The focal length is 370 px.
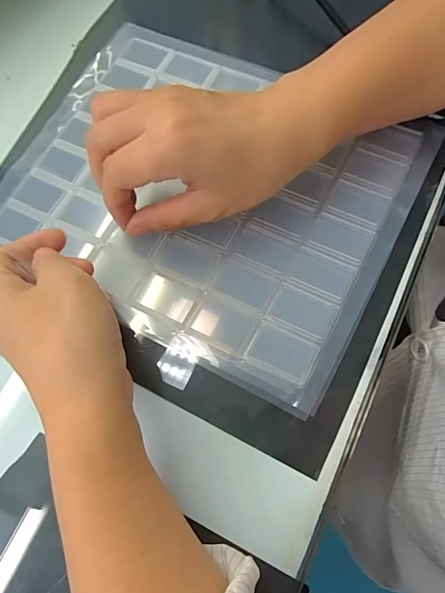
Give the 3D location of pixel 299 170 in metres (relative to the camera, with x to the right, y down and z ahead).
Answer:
(0.048, -0.075, 0.247)

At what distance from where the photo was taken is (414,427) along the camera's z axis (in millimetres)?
267

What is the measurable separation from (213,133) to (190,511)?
21.1 centimetres

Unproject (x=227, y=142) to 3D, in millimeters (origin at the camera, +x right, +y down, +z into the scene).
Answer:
(2, -79, 216)

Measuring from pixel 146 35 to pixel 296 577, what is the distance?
0.43 metres

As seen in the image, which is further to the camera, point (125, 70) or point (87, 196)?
point (125, 70)

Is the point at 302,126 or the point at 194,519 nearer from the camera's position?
the point at 194,519

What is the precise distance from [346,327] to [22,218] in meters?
0.24

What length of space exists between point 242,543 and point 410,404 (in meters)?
0.18

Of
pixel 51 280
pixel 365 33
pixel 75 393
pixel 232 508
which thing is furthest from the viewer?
pixel 365 33

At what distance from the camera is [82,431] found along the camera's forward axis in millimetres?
143

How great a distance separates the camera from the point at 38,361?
155 millimetres

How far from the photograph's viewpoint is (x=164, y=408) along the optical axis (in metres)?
0.23

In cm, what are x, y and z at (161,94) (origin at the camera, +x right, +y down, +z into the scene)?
(-3.3, -10.4, 21.9)

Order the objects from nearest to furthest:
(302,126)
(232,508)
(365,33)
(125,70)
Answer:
(232,508) → (302,126) → (365,33) → (125,70)

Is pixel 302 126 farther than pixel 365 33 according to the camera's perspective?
No

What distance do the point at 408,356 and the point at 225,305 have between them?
0.18 m

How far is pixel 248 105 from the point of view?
0.23 meters

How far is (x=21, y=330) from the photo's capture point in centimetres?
16.1

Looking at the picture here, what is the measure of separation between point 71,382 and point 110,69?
0.957 feet

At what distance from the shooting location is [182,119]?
0.21m

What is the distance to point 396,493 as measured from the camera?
0.852 feet

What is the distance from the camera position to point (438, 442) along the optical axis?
8.89 inches
